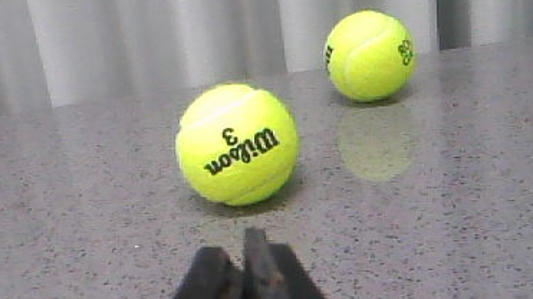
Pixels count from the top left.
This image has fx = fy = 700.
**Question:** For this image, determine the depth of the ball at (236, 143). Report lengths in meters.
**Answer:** Around 0.366 meters.

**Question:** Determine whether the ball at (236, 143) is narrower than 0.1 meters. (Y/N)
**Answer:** Y.

